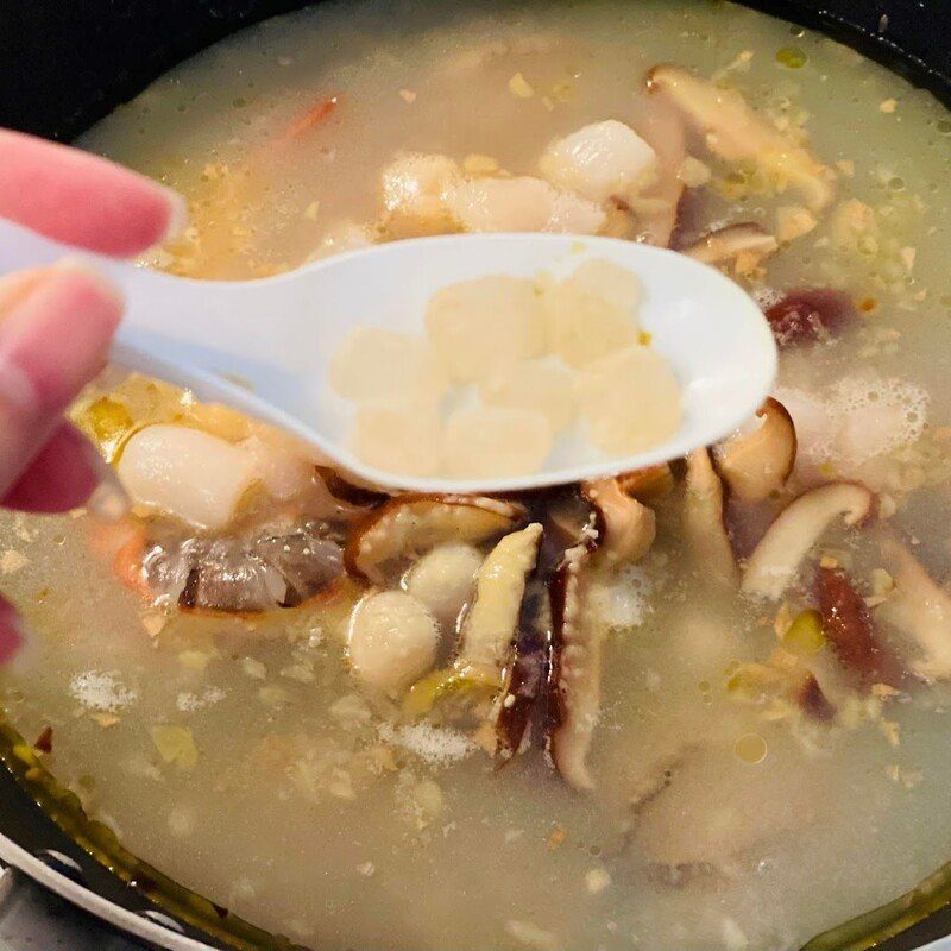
the sliced shiitake mushroom at pixel x=573, y=667 long side: 4.9 cm
physical length of the scallop piece at pixel x=522, y=207: 3.3 cm
width (the sliced shiitake mushroom at pixel x=573, y=667): 0.9 cm
viewer distance to the sliced shiitake mushroom at pixel x=573, y=667: 28.3 cm
